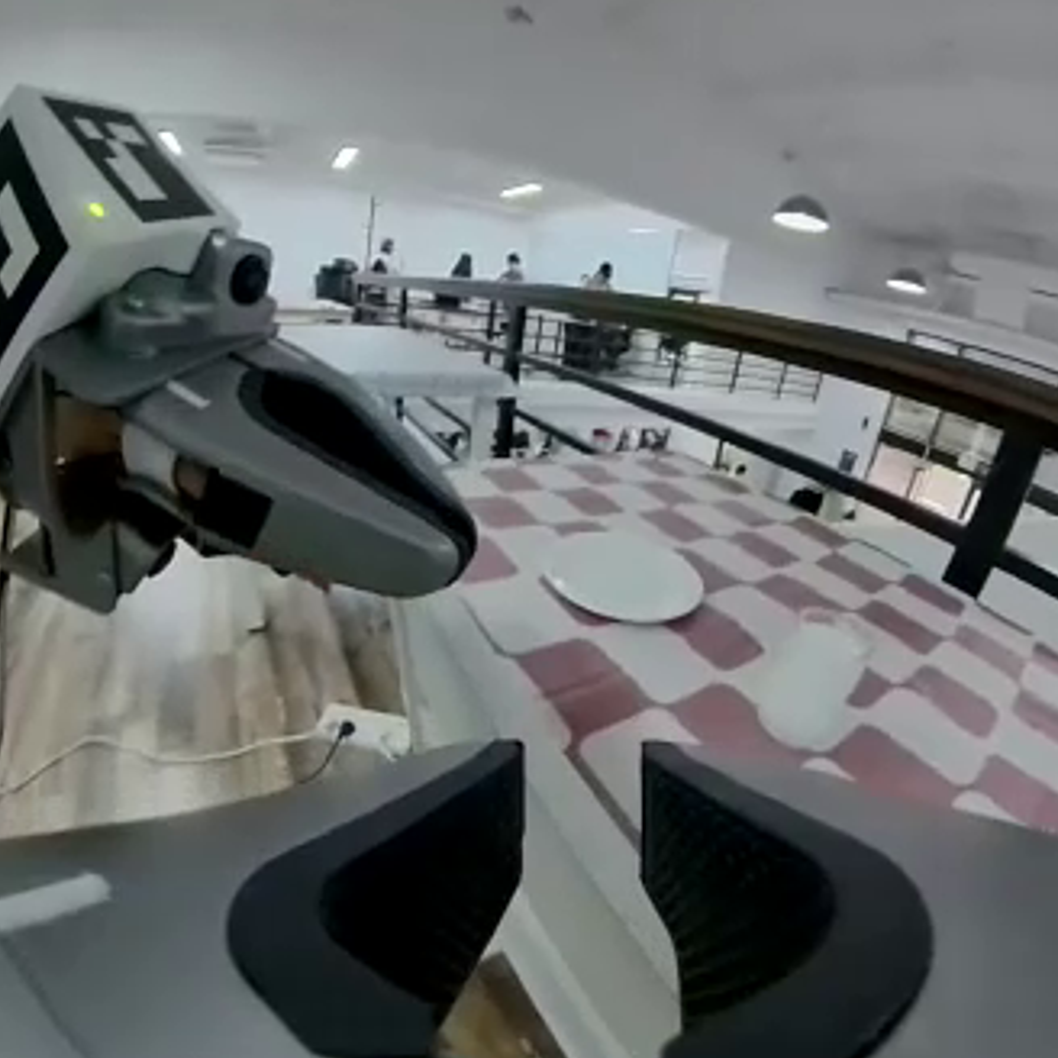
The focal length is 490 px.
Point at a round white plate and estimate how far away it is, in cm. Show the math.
Position in the image: (620, 575)
Endpoints: (546, 577), (701, 577)
Size in the image = 701 - 546 = 155 px
Physical size ≈ 14.9 cm
Depth = focal length * physical size / size in the image = 490 * 14.9 / 155 = 47.1 cm
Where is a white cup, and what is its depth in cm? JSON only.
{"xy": [814, 672], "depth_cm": 27.6}
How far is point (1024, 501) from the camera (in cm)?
51.4
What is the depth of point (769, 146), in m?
3.965
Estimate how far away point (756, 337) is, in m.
0.786
